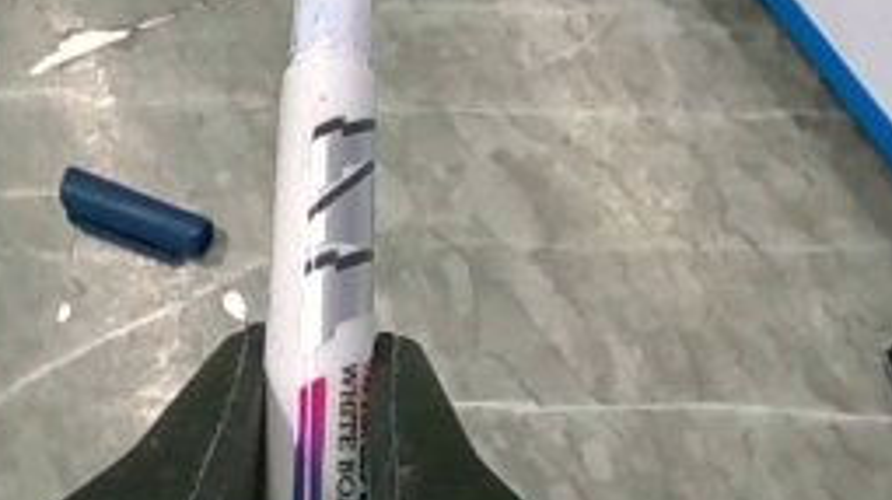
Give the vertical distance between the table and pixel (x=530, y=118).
About 0 millimetres.
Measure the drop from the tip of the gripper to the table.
About 189 millimetres.
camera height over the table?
About 335 millimetres.
